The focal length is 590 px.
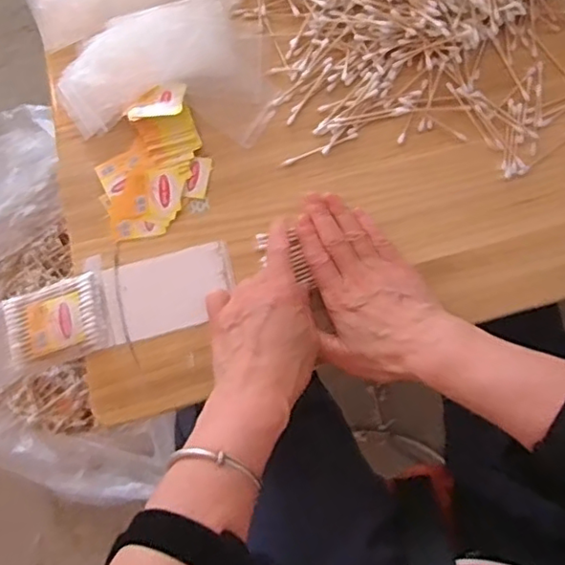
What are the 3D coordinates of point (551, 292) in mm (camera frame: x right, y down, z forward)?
(224, 5, 499)

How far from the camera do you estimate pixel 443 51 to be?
0.51 metres

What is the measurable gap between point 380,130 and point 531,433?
26.5 centimetres

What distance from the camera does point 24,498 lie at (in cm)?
99.2

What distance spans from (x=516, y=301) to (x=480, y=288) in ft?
0.11

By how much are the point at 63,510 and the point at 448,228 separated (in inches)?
31.61

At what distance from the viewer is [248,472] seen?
38.0cm

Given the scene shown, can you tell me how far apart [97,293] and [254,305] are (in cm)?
14.4

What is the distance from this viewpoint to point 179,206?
0.51 metres

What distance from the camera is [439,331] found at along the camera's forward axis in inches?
16.98

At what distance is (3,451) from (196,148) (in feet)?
2.05

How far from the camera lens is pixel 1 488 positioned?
98.6 cm

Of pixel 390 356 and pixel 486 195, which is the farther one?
pixel 486 195

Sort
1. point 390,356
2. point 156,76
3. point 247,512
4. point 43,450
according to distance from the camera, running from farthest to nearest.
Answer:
point 43,450
point 156,76
point 390,356
point 247,512

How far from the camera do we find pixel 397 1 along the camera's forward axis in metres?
0.49

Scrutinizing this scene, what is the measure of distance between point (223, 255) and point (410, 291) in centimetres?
15.7

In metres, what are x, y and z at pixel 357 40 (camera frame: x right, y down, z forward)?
(0.069, -0.224, 0.512)

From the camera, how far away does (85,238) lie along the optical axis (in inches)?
20.04

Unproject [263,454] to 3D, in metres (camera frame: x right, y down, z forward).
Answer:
(-0.012, 0.103, 0.392)

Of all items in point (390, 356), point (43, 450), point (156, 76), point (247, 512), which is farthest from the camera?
point (43, 450)

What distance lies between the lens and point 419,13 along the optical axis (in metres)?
0.49

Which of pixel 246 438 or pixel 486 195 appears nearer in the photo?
pixel 246 438

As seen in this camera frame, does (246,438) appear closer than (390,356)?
Yes
